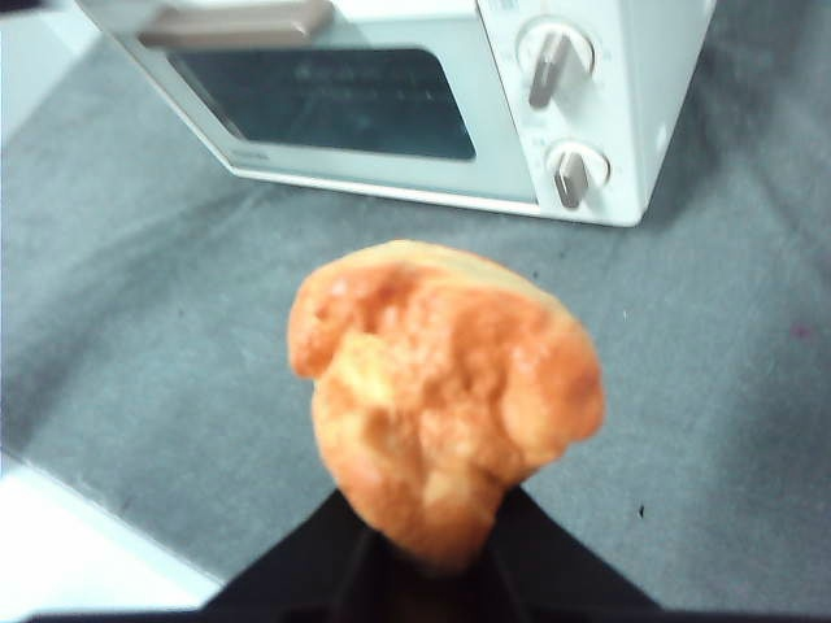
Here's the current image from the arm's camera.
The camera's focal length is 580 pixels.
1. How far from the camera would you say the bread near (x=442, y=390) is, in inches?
3.2 inches.
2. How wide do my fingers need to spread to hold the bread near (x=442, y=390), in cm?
4.5 centimeters.
